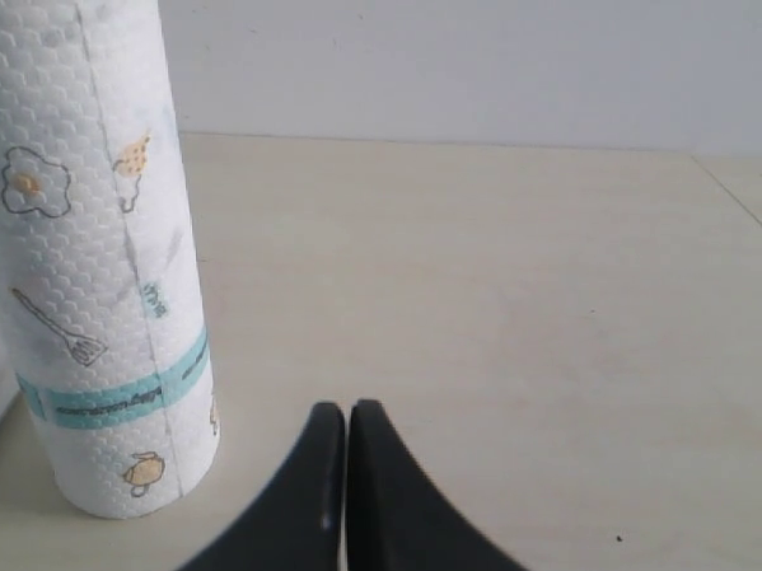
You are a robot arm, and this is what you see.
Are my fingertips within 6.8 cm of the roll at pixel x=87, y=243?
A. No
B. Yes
A
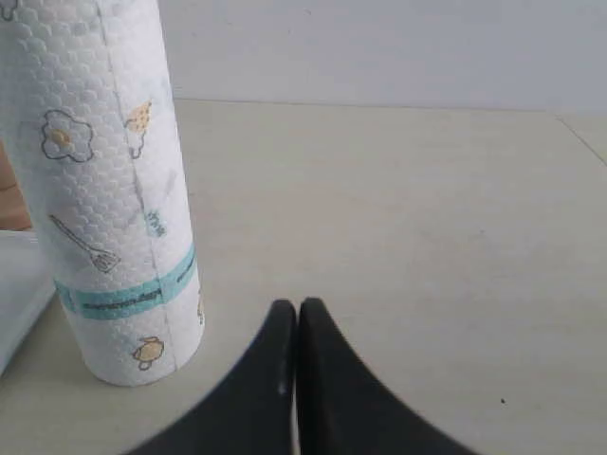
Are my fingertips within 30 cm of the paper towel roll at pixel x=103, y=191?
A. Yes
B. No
A
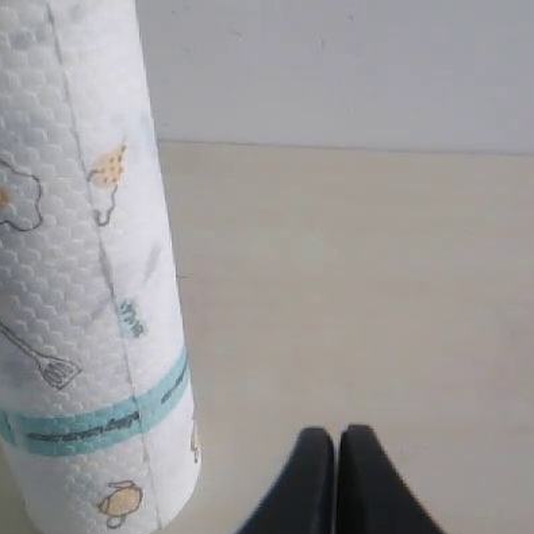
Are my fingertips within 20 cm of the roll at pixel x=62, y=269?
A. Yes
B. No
A
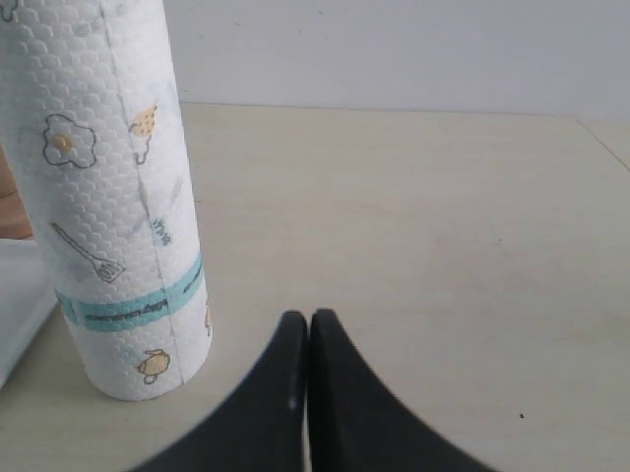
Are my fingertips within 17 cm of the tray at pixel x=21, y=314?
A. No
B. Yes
A
